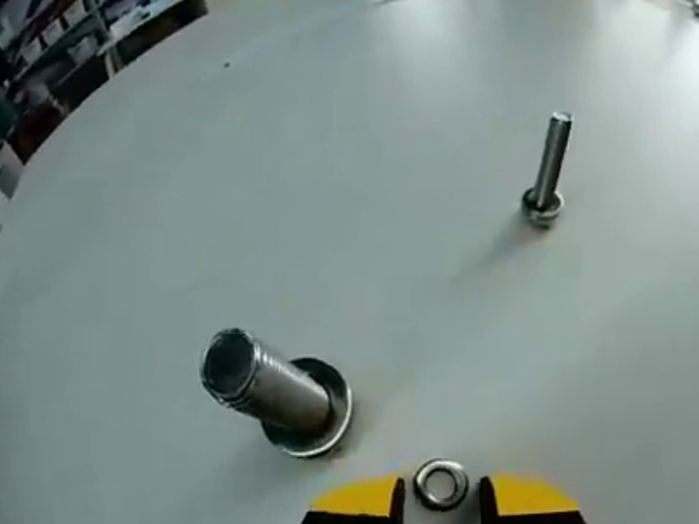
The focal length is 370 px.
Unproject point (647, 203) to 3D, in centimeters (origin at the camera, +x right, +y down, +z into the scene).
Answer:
(16.0, -4.0, 15.2)

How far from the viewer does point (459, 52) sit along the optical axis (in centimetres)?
27.8

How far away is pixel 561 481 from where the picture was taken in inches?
3.82

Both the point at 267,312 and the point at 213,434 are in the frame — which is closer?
the point at 213,434

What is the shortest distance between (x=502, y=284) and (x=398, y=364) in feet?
0.185

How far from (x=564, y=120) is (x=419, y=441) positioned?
0.133 meters

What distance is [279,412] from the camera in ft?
0.317

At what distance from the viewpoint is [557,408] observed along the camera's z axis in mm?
112

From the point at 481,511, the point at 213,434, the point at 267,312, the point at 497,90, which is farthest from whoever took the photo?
the point at 497,90

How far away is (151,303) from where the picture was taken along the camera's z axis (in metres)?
0.197

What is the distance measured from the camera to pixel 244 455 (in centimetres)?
13.5

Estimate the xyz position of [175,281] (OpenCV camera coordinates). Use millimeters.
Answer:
(-104, 7, 200)

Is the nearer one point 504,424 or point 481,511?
point 481,511

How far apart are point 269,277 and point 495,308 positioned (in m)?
0.108

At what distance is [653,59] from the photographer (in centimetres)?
24.8

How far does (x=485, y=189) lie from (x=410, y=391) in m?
0.110

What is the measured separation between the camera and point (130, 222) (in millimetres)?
253

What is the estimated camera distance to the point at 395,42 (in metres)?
0.313

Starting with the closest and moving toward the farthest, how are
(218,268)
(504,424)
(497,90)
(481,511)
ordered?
(481,511) → (504,424) → (218,268) → (497,90)

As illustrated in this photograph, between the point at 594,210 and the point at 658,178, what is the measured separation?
6.3cm

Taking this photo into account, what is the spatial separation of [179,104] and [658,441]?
487mm

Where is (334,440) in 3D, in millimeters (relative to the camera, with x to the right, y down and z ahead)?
(-7, 61, 117)

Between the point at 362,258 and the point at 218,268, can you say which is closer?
the point at 362,258
